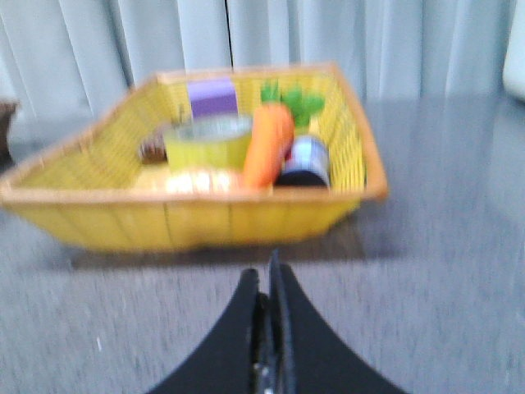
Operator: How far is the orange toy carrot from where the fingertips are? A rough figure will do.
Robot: 25 centimeters
